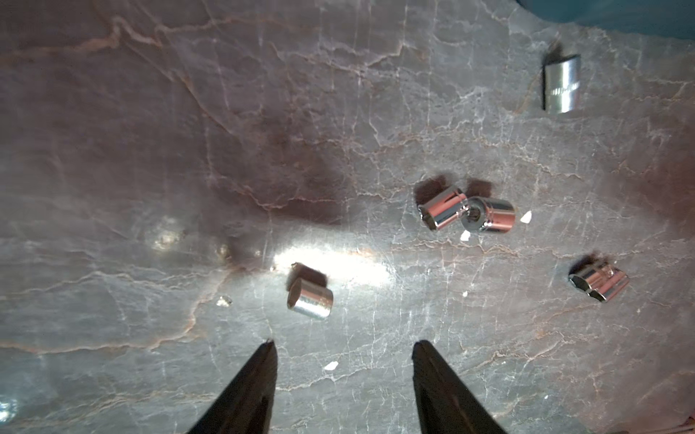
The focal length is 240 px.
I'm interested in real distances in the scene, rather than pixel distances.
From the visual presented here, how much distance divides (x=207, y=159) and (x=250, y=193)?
0.02m

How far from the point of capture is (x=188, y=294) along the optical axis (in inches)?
4.66

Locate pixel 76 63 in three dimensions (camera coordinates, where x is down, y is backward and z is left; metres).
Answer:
(-0.049, -0.083, 0.091)

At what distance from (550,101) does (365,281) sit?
139 millimetres

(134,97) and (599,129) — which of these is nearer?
(134,97)

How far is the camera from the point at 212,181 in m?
0.11

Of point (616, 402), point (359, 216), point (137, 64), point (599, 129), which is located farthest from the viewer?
point (616, 402)

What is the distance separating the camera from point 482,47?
0.12m

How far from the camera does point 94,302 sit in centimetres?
10.8

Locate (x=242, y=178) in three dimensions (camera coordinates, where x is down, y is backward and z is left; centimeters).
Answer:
(-1.6, -10.9, 4.5)

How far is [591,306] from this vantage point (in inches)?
8.78

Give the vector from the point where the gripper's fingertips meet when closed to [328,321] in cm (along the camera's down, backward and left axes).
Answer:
(0.9, -5.1, 1.0)

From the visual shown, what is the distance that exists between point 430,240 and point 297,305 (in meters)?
0.09

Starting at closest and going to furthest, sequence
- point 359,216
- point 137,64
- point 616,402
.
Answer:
point 137,64 < point 359,216 < point 616,402

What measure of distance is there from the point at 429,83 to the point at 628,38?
131 millimetres

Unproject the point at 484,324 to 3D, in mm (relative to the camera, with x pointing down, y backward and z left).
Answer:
(78, -188, -108)

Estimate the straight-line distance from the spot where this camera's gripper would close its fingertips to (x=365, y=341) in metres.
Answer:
0.07

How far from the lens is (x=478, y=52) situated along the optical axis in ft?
0.39

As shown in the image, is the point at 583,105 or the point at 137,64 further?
the point at 583,105

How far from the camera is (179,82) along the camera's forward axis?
0.09 metres

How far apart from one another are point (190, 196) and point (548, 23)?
19.2 centimetres

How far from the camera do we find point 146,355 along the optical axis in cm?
12.2

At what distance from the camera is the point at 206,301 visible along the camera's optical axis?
122 millimetres

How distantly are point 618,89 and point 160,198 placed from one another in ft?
0.86

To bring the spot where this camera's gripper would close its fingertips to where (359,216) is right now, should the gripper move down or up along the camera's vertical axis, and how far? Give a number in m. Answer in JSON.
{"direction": "up", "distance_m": 0.050}

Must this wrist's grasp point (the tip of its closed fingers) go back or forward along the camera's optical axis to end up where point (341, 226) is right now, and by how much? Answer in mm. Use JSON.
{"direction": "forward", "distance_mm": 34}

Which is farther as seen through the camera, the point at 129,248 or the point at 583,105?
the point at 583,105
